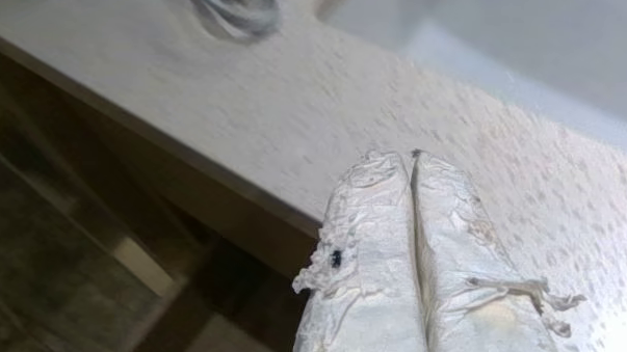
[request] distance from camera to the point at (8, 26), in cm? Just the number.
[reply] 57
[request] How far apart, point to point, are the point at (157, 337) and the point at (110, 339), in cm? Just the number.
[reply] 42
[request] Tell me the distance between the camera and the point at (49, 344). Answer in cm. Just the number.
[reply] 132
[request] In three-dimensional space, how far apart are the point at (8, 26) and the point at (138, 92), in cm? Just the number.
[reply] 15
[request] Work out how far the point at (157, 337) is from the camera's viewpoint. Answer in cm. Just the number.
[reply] 92
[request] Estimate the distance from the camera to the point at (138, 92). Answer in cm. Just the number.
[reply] 51
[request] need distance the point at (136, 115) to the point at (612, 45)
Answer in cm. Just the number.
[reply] 43
